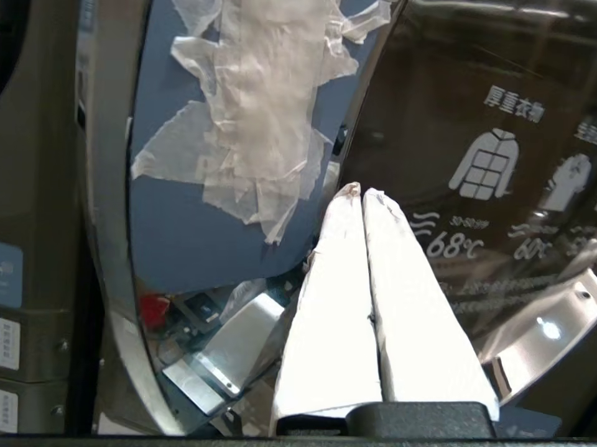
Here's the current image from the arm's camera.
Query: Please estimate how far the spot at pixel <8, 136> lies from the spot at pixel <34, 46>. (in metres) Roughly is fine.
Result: 0.11
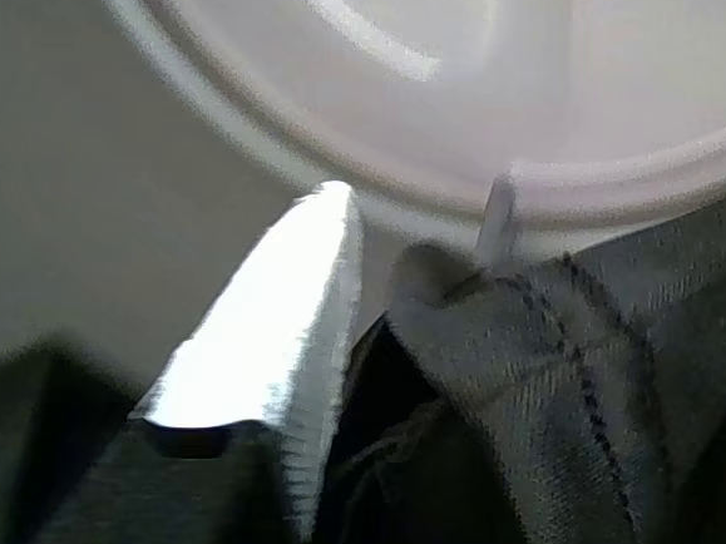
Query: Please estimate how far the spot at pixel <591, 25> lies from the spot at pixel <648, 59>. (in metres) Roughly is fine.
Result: 0.05
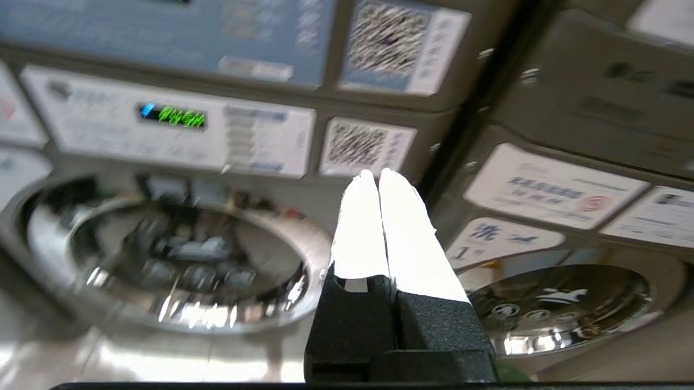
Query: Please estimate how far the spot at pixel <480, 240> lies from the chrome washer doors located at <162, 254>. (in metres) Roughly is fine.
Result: 0.55
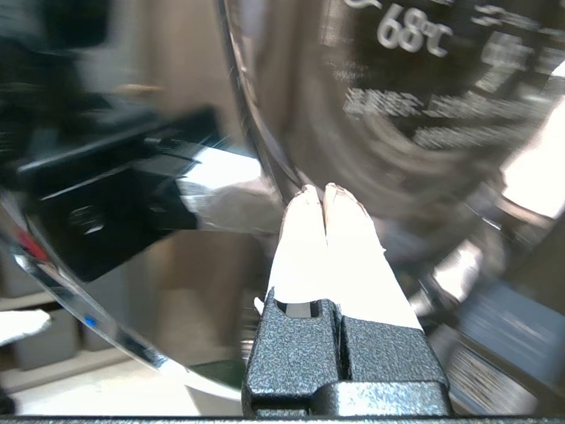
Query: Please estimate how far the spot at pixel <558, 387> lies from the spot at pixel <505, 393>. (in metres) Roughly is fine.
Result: 0.07
